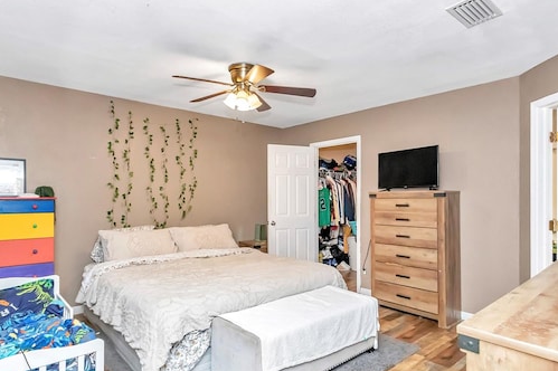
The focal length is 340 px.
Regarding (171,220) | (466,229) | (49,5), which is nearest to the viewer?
(49,5)

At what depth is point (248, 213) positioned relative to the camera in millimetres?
5317

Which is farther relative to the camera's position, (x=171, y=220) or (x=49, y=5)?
(x=171, y=220)

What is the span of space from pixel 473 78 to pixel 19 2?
376 cm

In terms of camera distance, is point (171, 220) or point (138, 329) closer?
point (138, 329)

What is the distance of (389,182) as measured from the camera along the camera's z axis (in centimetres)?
413

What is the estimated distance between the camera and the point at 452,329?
3.45m

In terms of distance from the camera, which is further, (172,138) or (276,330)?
(172,138)

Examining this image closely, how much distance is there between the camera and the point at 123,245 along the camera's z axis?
3.51 m

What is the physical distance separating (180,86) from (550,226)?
11.9 ft

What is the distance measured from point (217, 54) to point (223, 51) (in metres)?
0.06

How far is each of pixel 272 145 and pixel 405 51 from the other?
233 centimetres

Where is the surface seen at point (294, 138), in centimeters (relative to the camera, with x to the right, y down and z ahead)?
(25, -78, 563)

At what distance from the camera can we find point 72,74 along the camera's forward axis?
3.15 m

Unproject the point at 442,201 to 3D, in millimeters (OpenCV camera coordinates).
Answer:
(1632, 166, 3504)

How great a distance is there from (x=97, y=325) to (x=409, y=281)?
3260 millimetres

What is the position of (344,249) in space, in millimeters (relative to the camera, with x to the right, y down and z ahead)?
(1154, 1142, 6050)

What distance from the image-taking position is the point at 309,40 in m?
2.52

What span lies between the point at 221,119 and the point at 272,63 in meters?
2.24

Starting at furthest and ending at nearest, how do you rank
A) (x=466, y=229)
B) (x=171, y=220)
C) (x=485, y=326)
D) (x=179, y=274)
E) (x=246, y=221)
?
(x=246, y=221), (x=171, y=220), (x=466, y=229), (x=179, y=274), (x=485, y=326)

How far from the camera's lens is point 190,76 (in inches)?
126

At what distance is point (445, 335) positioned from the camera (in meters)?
3.27

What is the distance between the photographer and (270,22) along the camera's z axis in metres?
2.23
